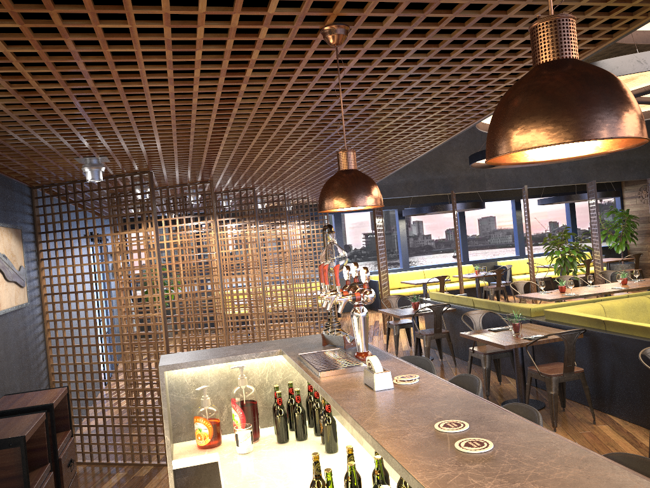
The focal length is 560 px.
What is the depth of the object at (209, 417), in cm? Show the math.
Endpoints: (203, 385), (209, 448)
Actual span ≈ 32.1 cm
Apparent span = √((209 − 203)² + (448 − 385)²) = 63 px
Depth = focal length × actual span ÷ apparent span = 560 × 32.1 ÷ 63 = 285.3 cm
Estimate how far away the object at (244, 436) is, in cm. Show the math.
Endpoints: (245, 423), (248, 453)
Actual span ≈ 14.3 cm
Apparent span = √((248 − 245)² + (453 − 423)²) = 30 px
Depth = focal length × actual span ÷ apparent span = 560 × 14.3 ÷ 30 = 266.9 cm
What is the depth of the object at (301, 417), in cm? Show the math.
Endpoints: (298, 388), (301, 440)
Actual span ≈ 26.1 cm
Apparent span = √((301 − 298)² + (440 − 388)²) = 52 px
Depth = focal length × actual span ÷ apparent span = 560 × 26.1 ÷ 52 = 281.1 cm
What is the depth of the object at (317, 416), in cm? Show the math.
Endpoints: (317, 391), (317, 436)
Actual span ≈ 22.7 cm
Apparent span = 436 − 391 = 45 px
Depth = focal length × actual span ÷ apparent span = 560 × 22.7 ÷ 45 = 282.5 cm
